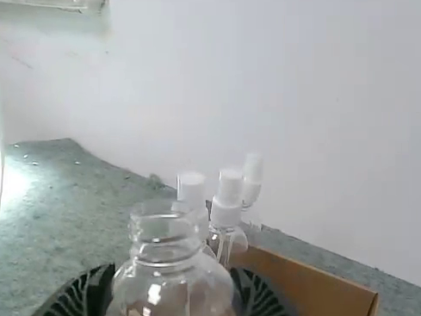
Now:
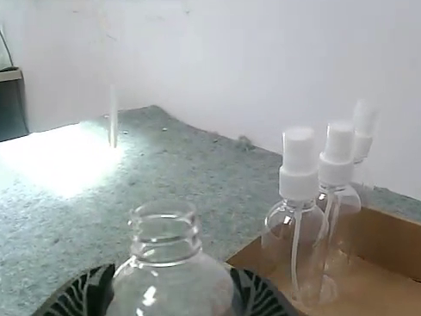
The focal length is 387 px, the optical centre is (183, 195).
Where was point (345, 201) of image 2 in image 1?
[237, 240]
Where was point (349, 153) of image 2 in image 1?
[238, 198]
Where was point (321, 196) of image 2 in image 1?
[214, 237]
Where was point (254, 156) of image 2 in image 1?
[163, 194]
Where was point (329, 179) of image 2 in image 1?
[220, 221]
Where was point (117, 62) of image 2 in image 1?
[31, 92]
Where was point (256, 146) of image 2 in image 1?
[166, 185]
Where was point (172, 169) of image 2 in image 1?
[81, 203]
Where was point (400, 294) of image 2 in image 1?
out of view
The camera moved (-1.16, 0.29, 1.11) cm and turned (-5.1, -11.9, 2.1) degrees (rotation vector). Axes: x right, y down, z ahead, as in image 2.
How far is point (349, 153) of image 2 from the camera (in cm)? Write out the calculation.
Same point in image 1: (238, 198)
Lens distortion: small
Corrected for the turn = (238, 198) rotated by (5.1, 11.9, -2.1) degrees = (324, 159)
Shift in x = 324 - 349 = -25 px
Pixels from centre = 324 - 183 = 141 px
Depth = (focal length · move right - pixels from centre · move ahead) / shift = (387 · (-1.16) - 141 · 1.11) / (-25) = (-448.92 - 156.51) / (-25) = -605.43 / (-25) = 24.2 cm
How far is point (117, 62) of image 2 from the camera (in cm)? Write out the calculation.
Same point in image 1: (31, 92)
Lens distortion: small
Corrected for the turn = (31, 92) rotated by (5.1, 11.9, -2.1) degrees = (111, 65)
Shift in x = 111 - 117 = -6 px, too small to triangulate
Depth ≈ 78.5 cm
